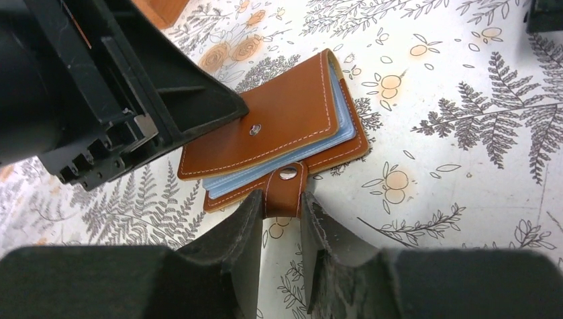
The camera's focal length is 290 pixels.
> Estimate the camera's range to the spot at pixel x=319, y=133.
14.2 centimeters
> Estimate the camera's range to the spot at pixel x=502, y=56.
13.6 centimeters
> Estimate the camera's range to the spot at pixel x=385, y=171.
14.0 centimeters
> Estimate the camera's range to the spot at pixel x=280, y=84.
17.9 centimeters
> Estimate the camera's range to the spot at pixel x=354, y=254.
7.2 centimeters
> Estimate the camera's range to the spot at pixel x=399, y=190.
13.2 centimeters
